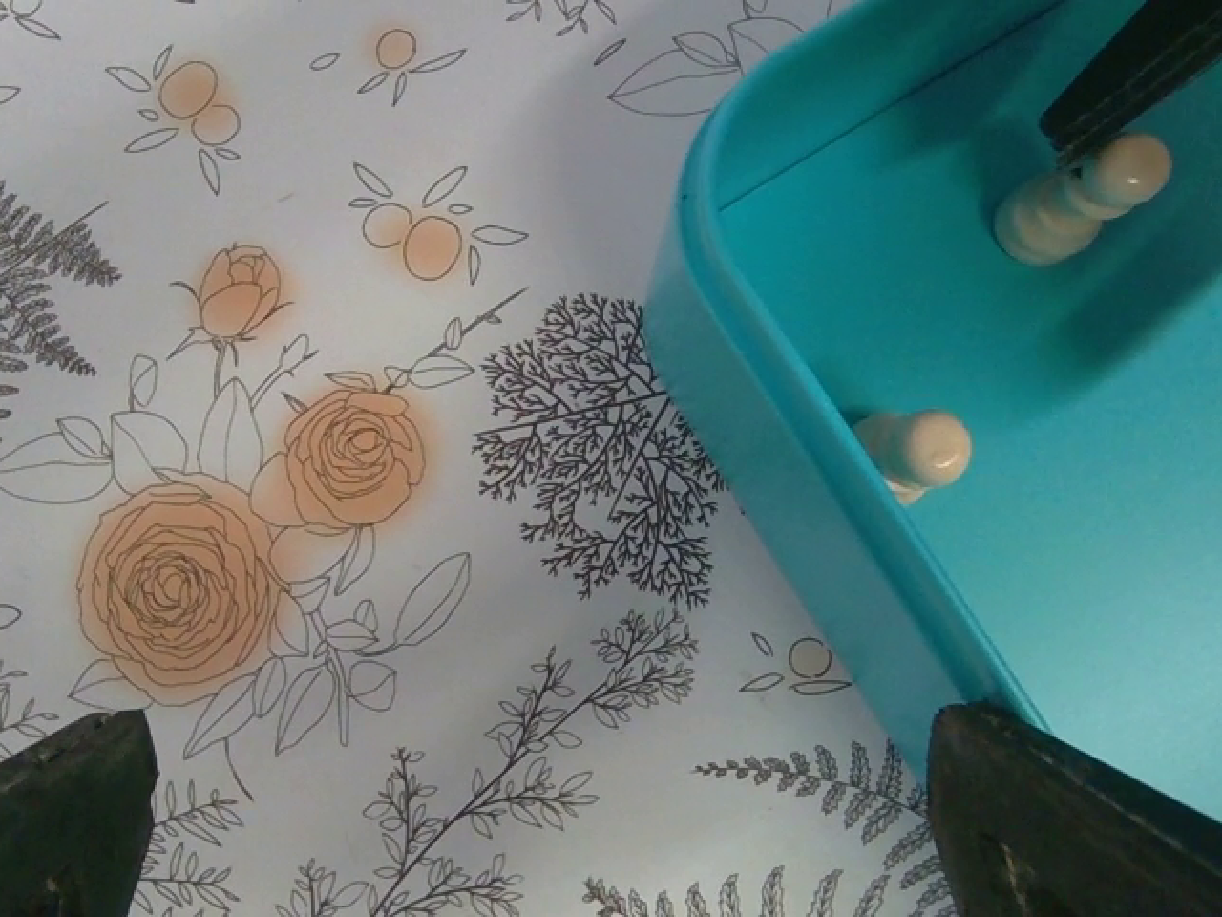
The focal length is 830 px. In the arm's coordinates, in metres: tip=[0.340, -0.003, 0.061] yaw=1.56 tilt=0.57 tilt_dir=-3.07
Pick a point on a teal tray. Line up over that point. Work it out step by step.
Teal tray: pixel (1093, 587)
Where the gripper would land: (554, 688)
Offset right in the image ≈ 0.094 m
Offset up in the image ≈ 0.017 m
Image right, in the arm's axes = (cos(yaw), sin(yaw)) = (cos(1.56), sin(1.56)) = (0.011, 1.000)
Image up, in the arm's axes = (-sin(yaw), cos(yaw)) = (-1.000, 0.011)
Move = offset right × image right + offset up × image up = 0.094 × (0.011, 1.000) + 0.017 × (-1.000, 0.011) = (-0.016, 0.094) m
New position = tip + move = (0.340, -0.003) + (-0.016, 0.094) = (0.324, 0.091) m
Distance to move = √((-0.016)² + 0.094²) = 0.095 m
Lined up already (within 0.02 m)? 0.095 ≥ 0.02, so no
